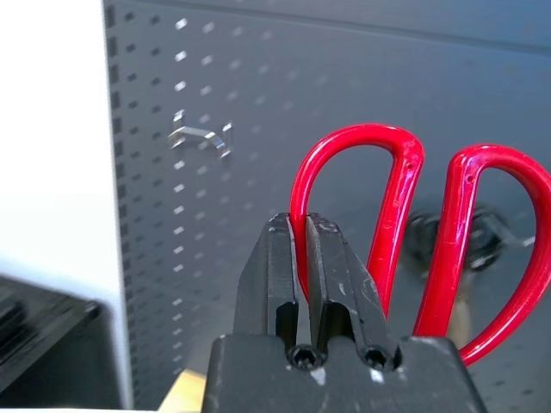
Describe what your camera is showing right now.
My dark gripper is holding one of two red loop handles, which look like those of a pair of scissors, in front of a grey pegboard with a metal hook on it.
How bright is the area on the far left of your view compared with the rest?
Much brighter, washed out to white
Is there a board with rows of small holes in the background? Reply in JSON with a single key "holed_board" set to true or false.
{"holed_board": true}
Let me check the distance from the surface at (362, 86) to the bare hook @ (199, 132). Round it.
Approx. 14 cm.
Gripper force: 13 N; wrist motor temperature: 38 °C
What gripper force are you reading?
13 N
